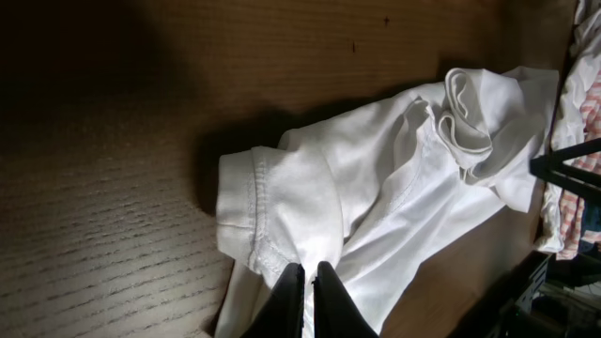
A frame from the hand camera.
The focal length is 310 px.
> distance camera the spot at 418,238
Close to 9.3 in.
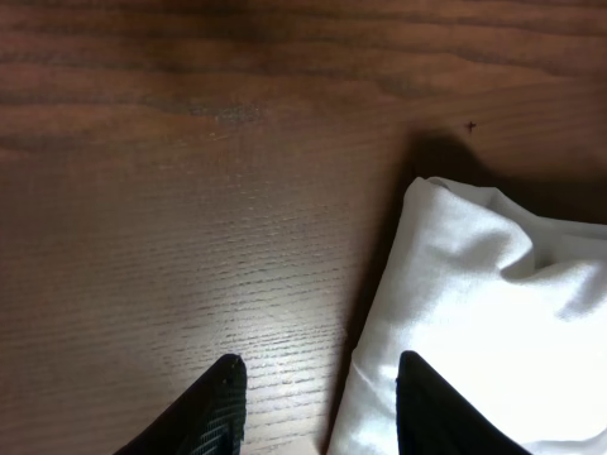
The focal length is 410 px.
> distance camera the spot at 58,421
Close to 8.3 in.
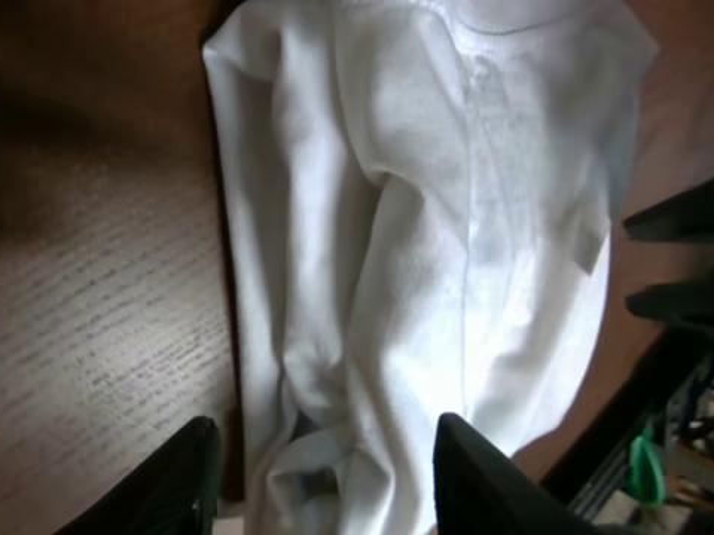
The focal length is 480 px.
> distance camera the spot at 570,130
Close to 7.2 in.
